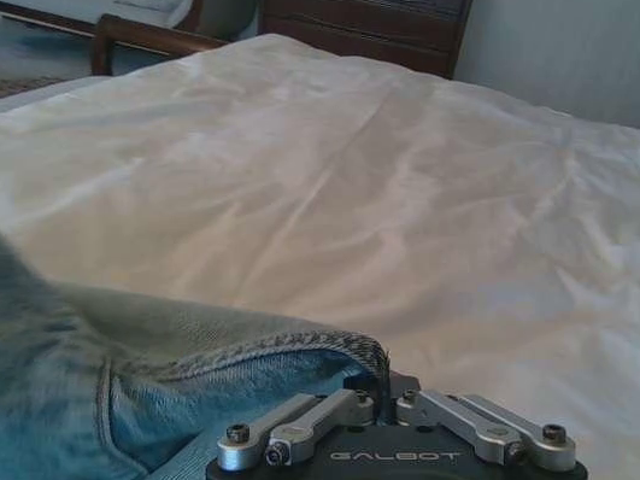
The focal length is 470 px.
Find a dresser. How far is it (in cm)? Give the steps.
Pixel: (405, 24)
Endpoints: (260, 30), (463, 30)
Size in the image = 463 − 260 = 203 px
Physical size ≈ 113.4 cm
Depth = focal length × physical size / size in the image = 470 × 113.4 / 203 = 262.6 cm
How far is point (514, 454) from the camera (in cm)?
11.8
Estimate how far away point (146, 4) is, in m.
2.560
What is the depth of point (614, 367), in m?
0.415
